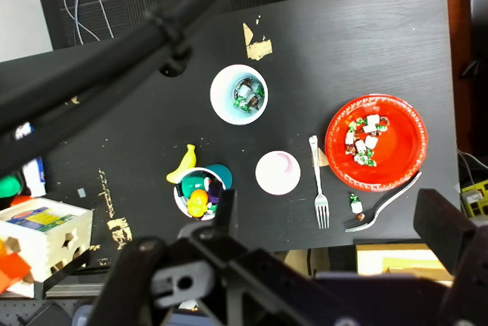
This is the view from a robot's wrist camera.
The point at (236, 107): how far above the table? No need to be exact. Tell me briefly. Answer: Measured up from the table, the point at (236, 107) is at 3 centimeters.
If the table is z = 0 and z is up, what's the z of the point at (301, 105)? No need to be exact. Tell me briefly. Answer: The point at (301, 105) is 0 centimeters above the table.
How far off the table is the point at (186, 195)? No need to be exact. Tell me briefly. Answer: Relative to the table, the height of the point at (186, 195) is 13 centimeters.
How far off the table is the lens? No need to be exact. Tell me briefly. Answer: The lens's height over the table is 67 centimeters.
